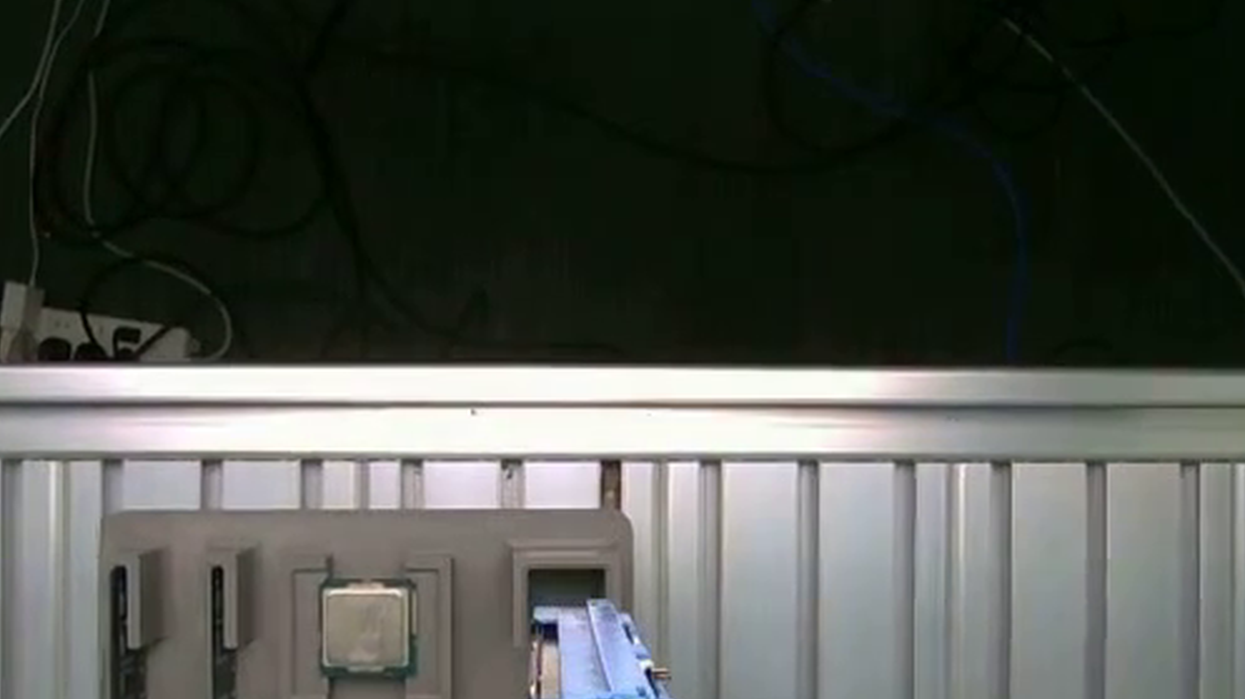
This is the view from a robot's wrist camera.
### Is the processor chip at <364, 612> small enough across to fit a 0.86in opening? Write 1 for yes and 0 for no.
0

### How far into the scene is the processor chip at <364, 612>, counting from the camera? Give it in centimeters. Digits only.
37.6

